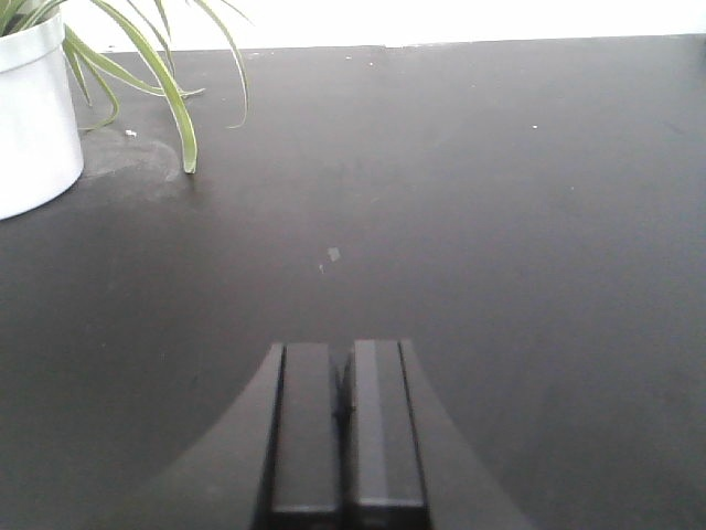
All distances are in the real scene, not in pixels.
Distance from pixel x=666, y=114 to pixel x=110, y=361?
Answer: roughly 54 cm
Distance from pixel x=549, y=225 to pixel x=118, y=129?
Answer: roughly 41 cm
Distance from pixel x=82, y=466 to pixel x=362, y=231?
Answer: roughly 23 cm
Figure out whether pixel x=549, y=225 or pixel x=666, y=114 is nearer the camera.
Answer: pixel x=549, y=225
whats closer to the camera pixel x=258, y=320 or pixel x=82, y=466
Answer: pixel x=82, y=466
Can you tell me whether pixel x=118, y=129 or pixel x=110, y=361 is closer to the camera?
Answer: pixel x=110, y=361
